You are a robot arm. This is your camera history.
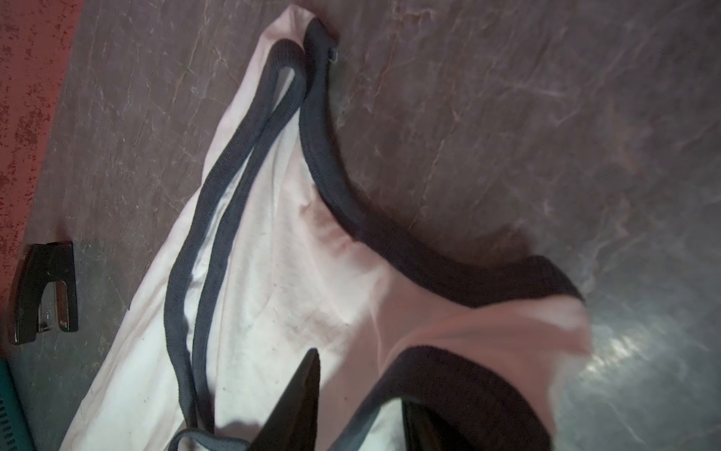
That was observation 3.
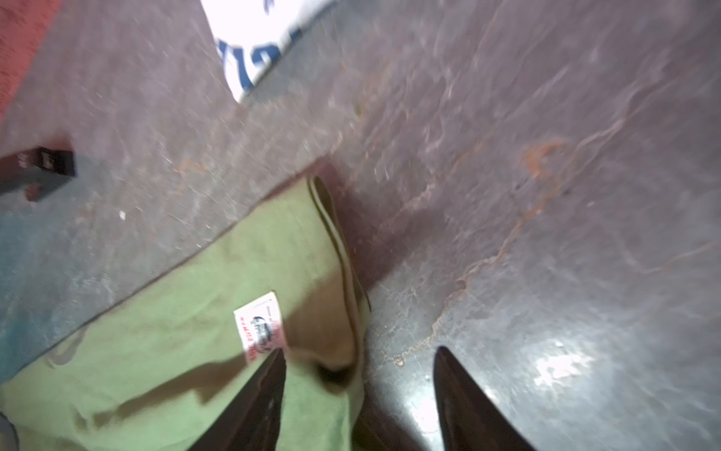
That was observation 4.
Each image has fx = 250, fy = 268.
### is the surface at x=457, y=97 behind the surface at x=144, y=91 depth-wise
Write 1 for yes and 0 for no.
0

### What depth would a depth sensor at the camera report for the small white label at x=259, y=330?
17.8 centimetres

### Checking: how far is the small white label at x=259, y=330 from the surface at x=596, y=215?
20.1 centimetres

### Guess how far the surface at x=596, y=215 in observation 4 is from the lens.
11.2 centimetres

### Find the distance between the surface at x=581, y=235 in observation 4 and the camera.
11.4 centimetres

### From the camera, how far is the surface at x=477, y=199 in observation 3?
11.5 centimetres

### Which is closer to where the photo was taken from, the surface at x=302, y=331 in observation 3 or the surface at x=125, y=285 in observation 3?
the surface at x=302, y=331 in observation 3

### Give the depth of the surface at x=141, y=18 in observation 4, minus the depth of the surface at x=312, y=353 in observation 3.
15.7 centimetres

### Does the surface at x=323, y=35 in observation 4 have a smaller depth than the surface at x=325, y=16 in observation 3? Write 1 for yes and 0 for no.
0

